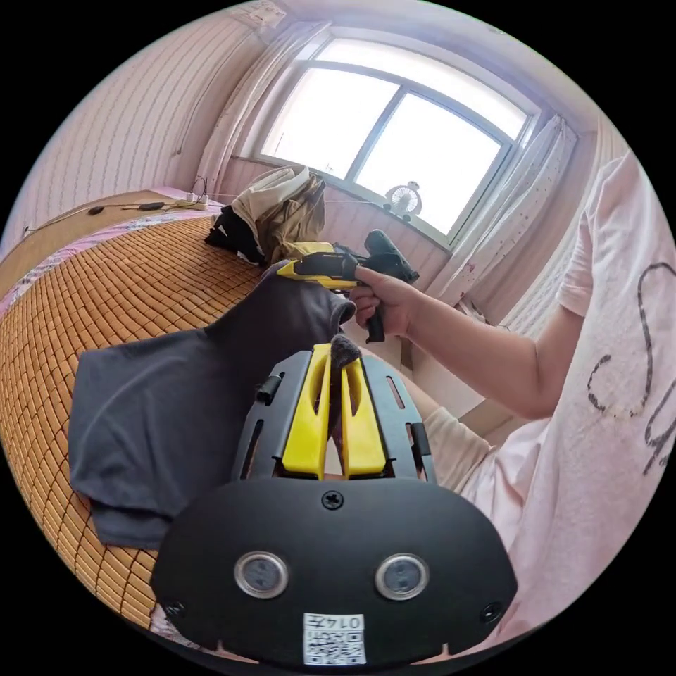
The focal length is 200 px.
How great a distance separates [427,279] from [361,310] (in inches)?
59.29

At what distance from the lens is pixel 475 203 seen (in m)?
1.18

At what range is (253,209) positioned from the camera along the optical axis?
41.2cm

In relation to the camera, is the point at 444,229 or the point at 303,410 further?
the point at 444,229

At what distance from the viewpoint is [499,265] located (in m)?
1.22

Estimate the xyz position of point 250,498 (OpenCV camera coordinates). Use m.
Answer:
(-0.026, 0.044, 0.044)

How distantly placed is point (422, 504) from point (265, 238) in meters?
0.58

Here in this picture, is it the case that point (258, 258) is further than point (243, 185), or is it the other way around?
point (243, 185)

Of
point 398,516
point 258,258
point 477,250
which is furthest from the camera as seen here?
point 477,250

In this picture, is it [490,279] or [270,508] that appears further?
[490,279]

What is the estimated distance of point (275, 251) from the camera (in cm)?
50.2

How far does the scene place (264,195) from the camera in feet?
1.29

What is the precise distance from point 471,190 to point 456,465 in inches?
78.81

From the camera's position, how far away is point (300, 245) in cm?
52.7

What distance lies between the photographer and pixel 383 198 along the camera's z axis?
4.346ft

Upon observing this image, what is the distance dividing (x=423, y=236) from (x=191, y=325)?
1595 millimetres

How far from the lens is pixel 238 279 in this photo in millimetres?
494

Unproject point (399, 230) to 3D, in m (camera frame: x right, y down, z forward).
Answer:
(0.463, -0.890, 1.342)

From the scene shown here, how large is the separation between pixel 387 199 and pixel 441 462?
5.400ft

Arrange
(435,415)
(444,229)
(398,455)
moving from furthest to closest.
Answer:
(444,229) → (435,415) → (398,455)

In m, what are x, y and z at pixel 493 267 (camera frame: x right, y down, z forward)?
(1.159, -0.590, 1.150)

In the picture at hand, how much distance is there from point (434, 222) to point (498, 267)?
65.7 cm

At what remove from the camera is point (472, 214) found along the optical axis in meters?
1.23
